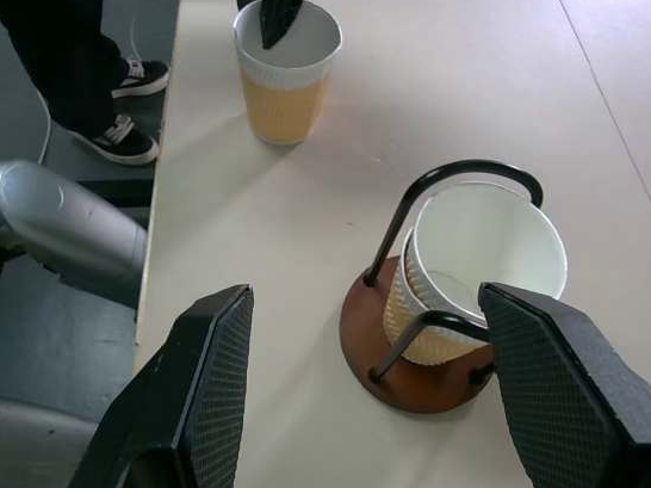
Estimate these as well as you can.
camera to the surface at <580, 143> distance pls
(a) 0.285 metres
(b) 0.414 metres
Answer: b
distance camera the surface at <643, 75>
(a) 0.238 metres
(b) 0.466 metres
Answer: b
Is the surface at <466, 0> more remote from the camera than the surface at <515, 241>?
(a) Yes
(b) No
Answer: a
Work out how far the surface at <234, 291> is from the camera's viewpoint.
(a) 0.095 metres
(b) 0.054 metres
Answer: a
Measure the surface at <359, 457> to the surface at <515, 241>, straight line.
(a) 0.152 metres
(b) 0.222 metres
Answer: a
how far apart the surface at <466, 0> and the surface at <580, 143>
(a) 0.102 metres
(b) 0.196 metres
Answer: b
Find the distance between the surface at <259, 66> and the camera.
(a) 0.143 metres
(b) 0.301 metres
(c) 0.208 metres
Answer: b
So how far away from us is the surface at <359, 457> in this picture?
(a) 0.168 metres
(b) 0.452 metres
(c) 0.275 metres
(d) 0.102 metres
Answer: c
